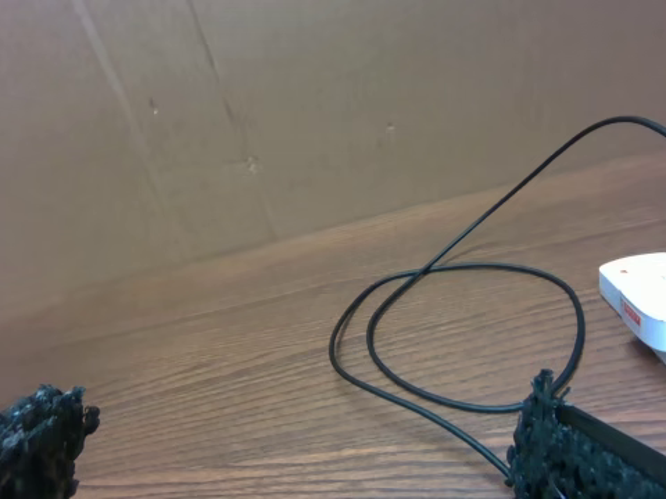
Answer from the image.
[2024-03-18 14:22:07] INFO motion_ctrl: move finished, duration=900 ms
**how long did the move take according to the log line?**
the log says the move took 900 ms.

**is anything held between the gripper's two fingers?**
no, there's nothing visible held between the fingers.

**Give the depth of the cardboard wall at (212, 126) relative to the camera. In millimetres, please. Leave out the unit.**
592

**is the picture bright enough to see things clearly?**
yes, fairly evenly lit

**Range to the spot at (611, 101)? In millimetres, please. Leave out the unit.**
554

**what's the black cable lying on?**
the black cable is lying on a brown wood-grain surface.

